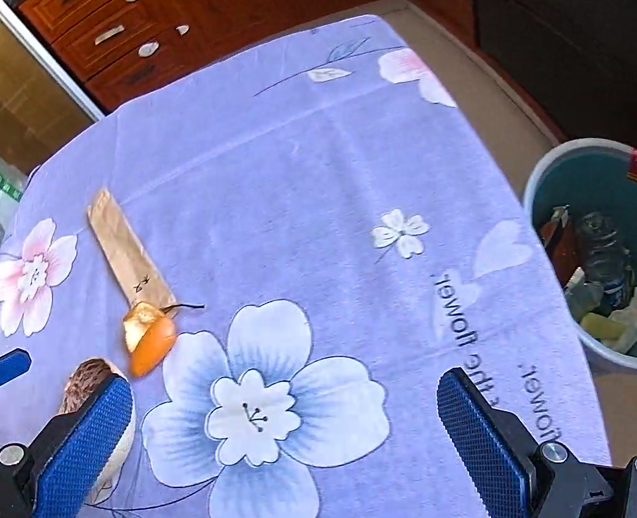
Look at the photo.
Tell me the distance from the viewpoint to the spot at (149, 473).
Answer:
approximately 21.7cm
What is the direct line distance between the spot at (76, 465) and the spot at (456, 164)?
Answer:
approximately 29.0cm
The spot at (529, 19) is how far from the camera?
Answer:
approximately 59.0cm
